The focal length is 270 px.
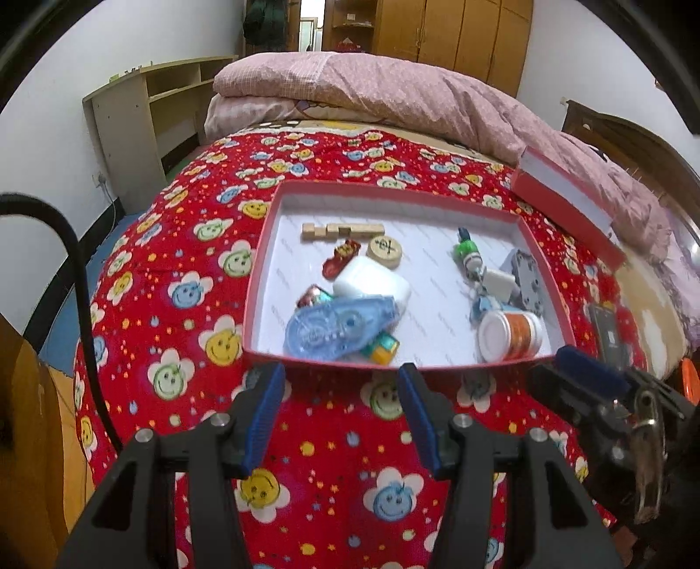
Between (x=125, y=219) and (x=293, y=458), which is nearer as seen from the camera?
(x=293, y=458)

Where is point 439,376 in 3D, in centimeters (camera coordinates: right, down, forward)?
(7.6, 5.8, 18.5)

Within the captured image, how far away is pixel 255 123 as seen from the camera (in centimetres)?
58.8

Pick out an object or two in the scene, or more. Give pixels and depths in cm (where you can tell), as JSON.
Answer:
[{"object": "pink quilt", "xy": [393, 91], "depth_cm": 54.6}, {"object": "white charger block", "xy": [372, 285], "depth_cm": 19.5}, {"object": "box lid", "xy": [568, 201]}, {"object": "grey plate", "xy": [527, 280], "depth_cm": 22.7}, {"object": "blue correction tape", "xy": [337, 326], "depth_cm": 17.6}]

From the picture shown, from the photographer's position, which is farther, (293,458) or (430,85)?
(430,85)

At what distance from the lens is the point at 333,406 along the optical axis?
0.170m

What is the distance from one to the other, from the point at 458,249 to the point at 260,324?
7.56 inches

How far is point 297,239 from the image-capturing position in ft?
0.787

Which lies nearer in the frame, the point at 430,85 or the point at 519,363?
the point at 519,363

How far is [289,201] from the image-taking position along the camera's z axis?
25.4 centimetres

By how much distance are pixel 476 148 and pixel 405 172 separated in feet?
1.500

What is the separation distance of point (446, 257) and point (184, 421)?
26.6 cm

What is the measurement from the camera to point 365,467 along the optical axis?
150 mm

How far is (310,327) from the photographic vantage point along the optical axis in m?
0.176

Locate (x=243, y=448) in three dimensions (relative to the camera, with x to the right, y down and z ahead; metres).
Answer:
(-0.028, 0.044, 0.067)

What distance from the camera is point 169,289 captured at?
19.9cm

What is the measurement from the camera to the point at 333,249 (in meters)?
0.237

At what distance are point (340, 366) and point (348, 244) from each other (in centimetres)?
11.1
